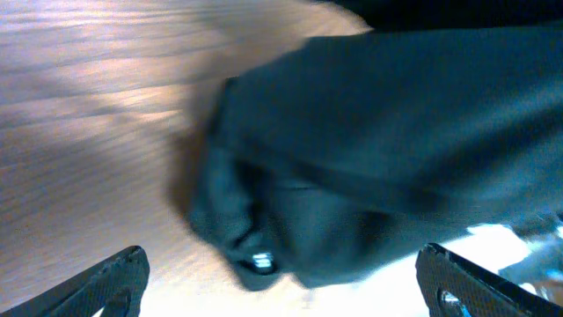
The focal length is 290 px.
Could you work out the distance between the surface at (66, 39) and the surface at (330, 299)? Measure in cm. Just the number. 28.4
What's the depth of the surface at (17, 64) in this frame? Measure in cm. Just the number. 16.4
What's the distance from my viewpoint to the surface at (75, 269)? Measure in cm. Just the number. 15.1
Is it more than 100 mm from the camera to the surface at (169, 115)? yes
